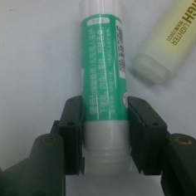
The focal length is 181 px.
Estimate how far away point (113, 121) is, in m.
0.082
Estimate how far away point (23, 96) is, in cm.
11.6
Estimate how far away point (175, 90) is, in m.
0.117
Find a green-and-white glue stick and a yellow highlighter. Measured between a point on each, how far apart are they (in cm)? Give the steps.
Green-and-white glue stick: at (104, 94), depth ≈ 8.2 cm
Yellow highlighter: at (173, 37), depth ≈ 10.7 cm
Gap in the image plane ≈ 5.6 cm
Depth gap = 10.7 − 8.2 = 2.5 cm
Distance = √(gap in the image plane² + depth gap²) = √(5.6² + 2.5²) = 6.1 cm
